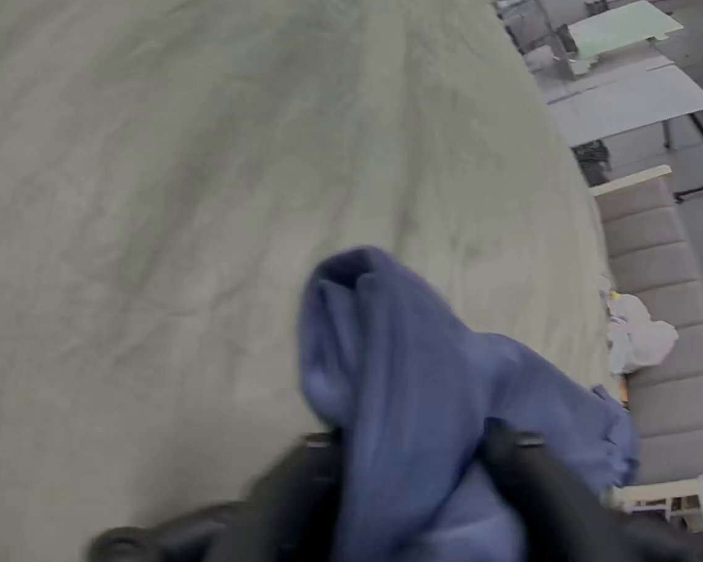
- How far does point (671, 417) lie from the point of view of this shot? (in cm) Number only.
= 67.3
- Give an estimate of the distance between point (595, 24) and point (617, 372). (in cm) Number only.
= 434.3
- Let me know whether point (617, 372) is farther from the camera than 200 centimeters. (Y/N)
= N
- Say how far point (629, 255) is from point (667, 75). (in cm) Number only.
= 277.6
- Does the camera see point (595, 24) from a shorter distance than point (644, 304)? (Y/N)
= N
